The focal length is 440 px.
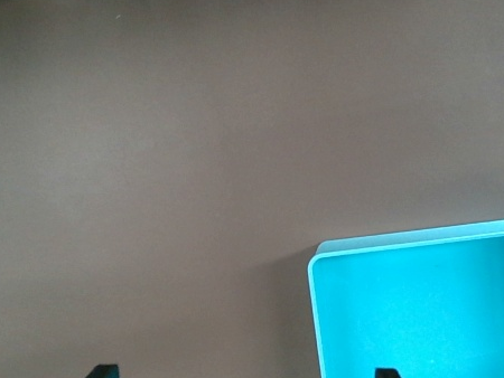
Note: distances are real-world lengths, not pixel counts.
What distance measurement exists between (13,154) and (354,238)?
39.8cm

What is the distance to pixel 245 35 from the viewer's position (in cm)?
46.8

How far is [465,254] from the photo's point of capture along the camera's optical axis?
0.446 m

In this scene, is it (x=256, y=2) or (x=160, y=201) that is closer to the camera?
(x=256, y=2)

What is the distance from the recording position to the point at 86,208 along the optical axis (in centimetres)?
50.7

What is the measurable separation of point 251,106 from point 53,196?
250 millimetres

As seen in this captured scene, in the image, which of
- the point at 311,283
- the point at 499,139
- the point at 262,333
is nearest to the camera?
the point at 311,283

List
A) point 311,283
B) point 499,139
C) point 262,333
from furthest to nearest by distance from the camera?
point 262,333 → point 499,139 → point 311,283

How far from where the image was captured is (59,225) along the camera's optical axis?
51.3 centimetres

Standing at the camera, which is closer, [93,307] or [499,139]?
[499,139]

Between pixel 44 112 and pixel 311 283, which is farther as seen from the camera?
pixel 44 112

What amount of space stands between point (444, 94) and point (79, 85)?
39.3cm

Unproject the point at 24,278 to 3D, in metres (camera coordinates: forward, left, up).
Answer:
(0.524, 0.270, -0.108)

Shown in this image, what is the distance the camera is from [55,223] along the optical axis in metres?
0.513

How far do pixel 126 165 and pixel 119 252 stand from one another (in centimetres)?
10.0

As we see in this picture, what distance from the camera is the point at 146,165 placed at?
49.3 centimetres

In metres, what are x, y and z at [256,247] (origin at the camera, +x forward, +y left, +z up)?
(0.482, -0.006, -0.066)

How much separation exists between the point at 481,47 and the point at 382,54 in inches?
3.90

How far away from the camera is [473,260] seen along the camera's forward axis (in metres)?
0.445

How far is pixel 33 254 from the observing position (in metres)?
0.520

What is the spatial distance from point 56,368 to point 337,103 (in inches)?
18.03

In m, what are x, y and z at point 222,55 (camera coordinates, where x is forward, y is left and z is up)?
(0.473, 0.031, 0.141)

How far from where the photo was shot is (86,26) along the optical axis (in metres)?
0.491
